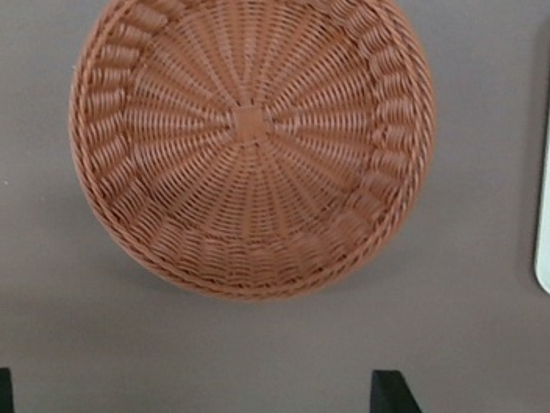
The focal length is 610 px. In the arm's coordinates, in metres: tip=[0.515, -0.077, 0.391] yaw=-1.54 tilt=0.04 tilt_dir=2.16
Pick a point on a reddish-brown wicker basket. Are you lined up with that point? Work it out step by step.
Reddish-brown wicker basket: at (253, 108)
Spot straight below the gripper: (239, 162)
Gap right in the picture ≈ 0.012 m
Gap up in the picture ≈ 0.048 m
Picture right, in the arm's axes = (cos(yaw), sin(yaw)) = (cos(-1.54), sin(-1.54)) = (0.031, -1.000)
Picture up, in the arm's axes = (-sin(yaw), cos(yaw)) = (1.000, 0.031)
Move = gap right × picture right + gap up × picture up = 0.012 × (0.031, -1.000) + 0.048 × (1.000, 0.031) = (0.048, -0.011) m
Target = tip + move = (0.515, -0.077) + (0.048, -0.011) = (0.563, -0.088) m
Length of the move = √(0.048² + (-0.011)²) = 0.049 m
Lined up (within 0.02 m)? 0.049 ≥ 0.02, so no
